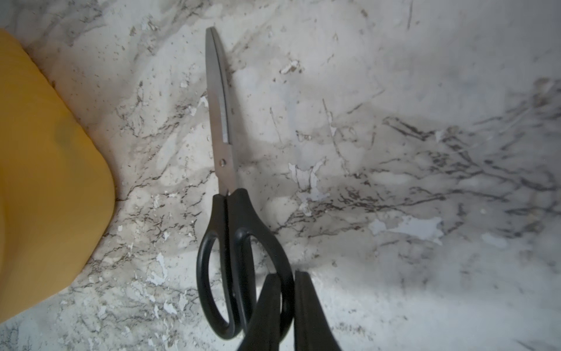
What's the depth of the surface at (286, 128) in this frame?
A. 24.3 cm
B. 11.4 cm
B
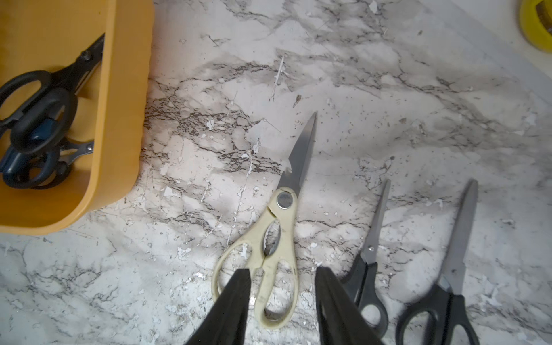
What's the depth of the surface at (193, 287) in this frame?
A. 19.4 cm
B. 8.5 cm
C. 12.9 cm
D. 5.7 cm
A
